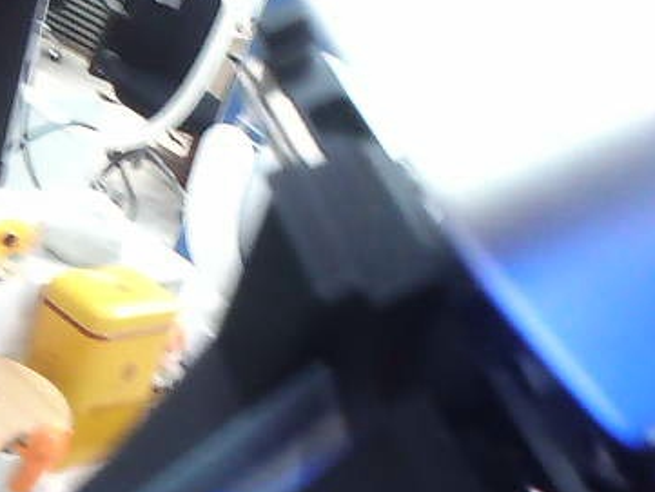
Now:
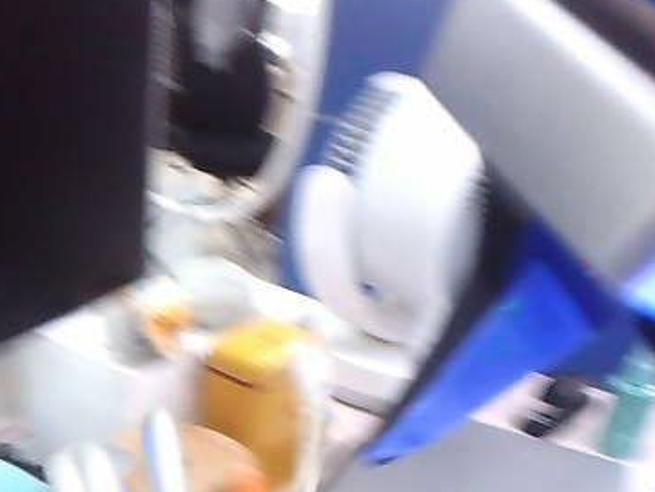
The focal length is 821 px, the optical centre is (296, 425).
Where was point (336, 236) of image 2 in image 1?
[228, 204]
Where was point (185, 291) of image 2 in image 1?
[42, 213]
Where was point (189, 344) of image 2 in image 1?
[31, 269]
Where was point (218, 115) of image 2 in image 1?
[160, 58]
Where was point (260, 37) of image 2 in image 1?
out of view
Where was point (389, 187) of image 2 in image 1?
hidden
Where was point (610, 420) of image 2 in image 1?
hidden
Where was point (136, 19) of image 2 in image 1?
out of view
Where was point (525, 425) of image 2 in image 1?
hidden
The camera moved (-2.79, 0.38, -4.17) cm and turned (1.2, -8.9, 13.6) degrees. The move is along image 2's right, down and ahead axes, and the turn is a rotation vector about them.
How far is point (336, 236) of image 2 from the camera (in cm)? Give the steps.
Match in image 1: (228, 204)
Lens distortion: small
Corrected for the turn = (228, 204) rotated by (-1.2, 8.9, -13.6) degrees = (307, 230)
Disparity in x = 307 - 336 = -29 px
Pixels from centre = 307 - 296 = 11 px
Depth = (focal length · move right - pixels from centre · move ahead) / disparity = (821 · (-2.79) - 11 · (-4.17)) / (-29) = (-2290.59 - (-45.87)) / (-29) = -2244.72 / (-29) = 77.4 cm
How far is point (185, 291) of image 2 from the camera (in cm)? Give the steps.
Match in image 1: (42, 213)
Lens distortion: small
Corrected for the turn = (42, 213) rotated by (-1.2, 8.9, -13.6) degrees = (138, 287)
Disparity in x = 138 - 185 = -47 px
Pixels from centre = 138 - 296 = -158 px
Depth = (focal length · move right - pixels from centre · move ahead) / disparity = (821 · (-2.79) - (-158) · (-4.17)) / (-47) = (-2290.59 - 658.86) / (-47) = -2949.45 / (-47) = 62.8 cm
